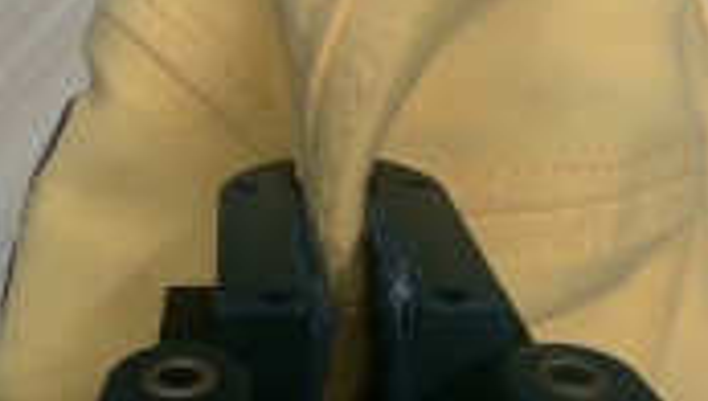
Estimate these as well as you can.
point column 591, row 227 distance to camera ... 138 millimeters
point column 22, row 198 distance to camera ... 330 millimeters
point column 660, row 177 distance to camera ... 143 millimeters
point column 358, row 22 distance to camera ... 108 millimeters
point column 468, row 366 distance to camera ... 81 millimeters
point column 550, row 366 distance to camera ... 77 millimeters
